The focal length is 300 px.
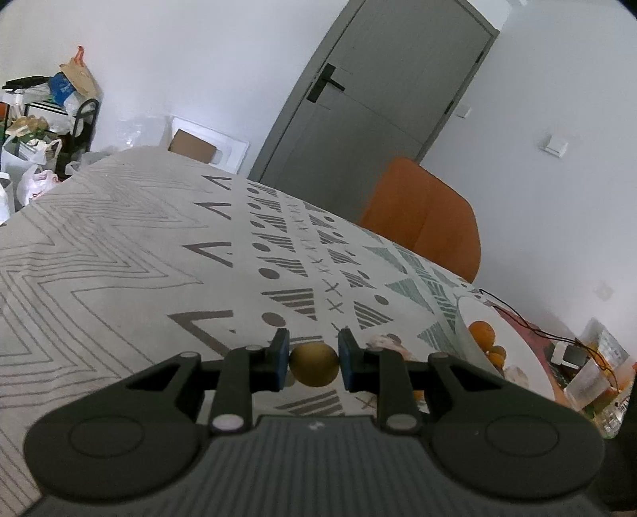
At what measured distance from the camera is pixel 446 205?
32.95 inches

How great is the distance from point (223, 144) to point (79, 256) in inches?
57.55

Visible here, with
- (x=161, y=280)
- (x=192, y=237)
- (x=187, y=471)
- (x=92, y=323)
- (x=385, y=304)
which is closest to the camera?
(x=187, y=471)

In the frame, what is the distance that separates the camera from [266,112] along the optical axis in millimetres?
1395

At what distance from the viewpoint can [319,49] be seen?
122.7 centimetres

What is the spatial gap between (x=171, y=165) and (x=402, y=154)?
159.1 centimetres

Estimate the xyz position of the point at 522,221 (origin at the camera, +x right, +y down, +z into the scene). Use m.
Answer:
(0.834, -0.179, 0.977)

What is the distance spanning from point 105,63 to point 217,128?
813mm

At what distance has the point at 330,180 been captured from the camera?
1674mm

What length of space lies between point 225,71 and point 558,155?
1.586 metres

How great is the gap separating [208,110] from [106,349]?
1545mm

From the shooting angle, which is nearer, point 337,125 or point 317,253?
point 317,253

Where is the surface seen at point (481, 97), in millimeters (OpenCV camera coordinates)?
(951, -967, 1304)

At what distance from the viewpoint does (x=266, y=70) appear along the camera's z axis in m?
1.261

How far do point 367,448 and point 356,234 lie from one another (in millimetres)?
413

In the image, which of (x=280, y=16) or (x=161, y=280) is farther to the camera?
(x=280, y=16)

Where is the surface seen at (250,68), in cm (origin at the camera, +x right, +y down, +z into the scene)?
(-33.3, -100.8, 124.1)

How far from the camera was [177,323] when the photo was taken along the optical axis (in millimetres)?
161

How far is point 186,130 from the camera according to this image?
133.5 cm

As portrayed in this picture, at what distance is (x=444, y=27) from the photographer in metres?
1.196

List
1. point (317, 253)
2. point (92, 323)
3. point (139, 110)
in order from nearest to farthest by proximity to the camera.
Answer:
point (92, 323)
point (317, 253)
point (139, 110)

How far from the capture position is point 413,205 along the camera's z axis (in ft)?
2.564

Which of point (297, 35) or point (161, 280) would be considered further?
point (297, 35)
